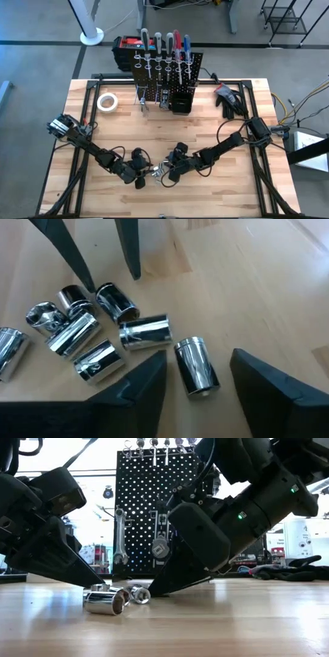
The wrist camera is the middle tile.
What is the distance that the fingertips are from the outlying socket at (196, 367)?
around 0.6 inches
